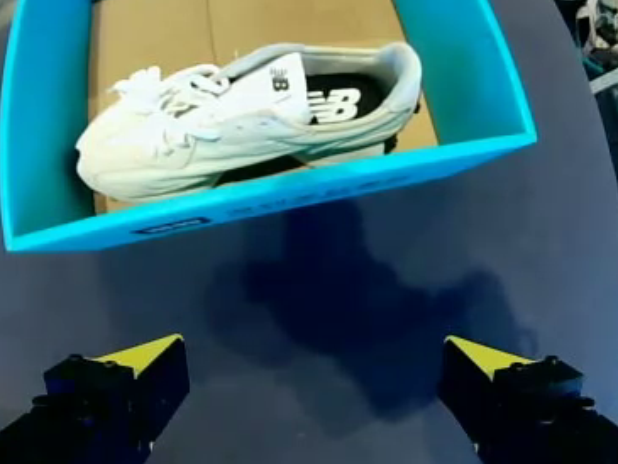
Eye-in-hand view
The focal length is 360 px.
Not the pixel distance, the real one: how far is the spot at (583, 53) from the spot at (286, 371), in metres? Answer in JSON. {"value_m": 1.768}
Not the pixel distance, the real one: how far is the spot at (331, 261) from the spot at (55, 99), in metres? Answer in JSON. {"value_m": 0.299}
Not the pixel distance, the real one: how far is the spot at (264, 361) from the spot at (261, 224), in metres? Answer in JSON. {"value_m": 0.131}
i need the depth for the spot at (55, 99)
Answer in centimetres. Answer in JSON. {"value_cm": 24.0}
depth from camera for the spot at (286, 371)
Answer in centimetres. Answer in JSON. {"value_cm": 32.6}
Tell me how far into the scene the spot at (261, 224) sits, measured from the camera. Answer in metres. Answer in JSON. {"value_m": 0.327}
